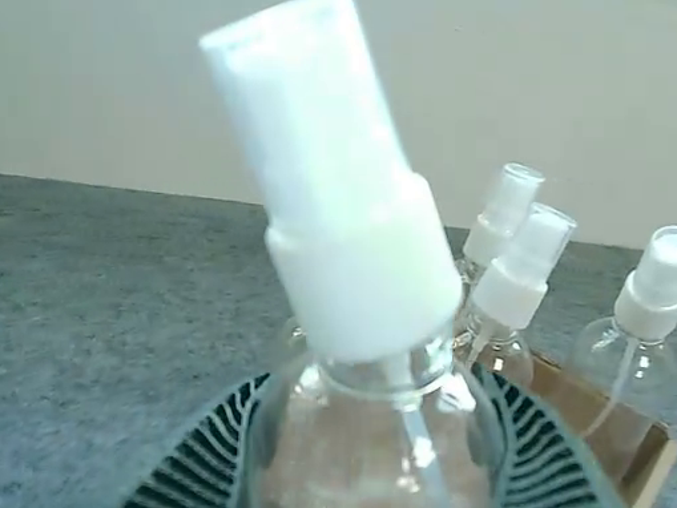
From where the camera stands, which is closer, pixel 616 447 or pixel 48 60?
pixel 616 447

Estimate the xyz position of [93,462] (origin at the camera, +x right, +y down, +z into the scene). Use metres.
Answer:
(-0.109, 0.093, 0.273)

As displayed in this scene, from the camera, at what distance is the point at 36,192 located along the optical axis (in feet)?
1.535

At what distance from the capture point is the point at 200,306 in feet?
1.220

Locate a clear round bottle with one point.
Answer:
[369, 480]

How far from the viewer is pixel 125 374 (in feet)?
1.046

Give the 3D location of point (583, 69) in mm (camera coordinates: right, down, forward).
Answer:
(174, -131, 423)

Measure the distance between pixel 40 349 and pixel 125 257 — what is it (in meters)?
0.095

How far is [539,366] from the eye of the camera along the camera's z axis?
0.975 ft

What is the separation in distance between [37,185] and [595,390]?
16.64 inches

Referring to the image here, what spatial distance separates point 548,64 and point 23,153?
1.312 feet

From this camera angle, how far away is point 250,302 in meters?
0.381

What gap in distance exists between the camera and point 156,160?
1.560ft

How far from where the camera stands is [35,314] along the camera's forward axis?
351 mm

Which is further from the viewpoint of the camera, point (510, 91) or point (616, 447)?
point (510, 91)

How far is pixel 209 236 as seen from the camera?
440 millimetres

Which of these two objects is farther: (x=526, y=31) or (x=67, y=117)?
(x=67, y=117)

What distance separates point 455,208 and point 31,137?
0.333 meters
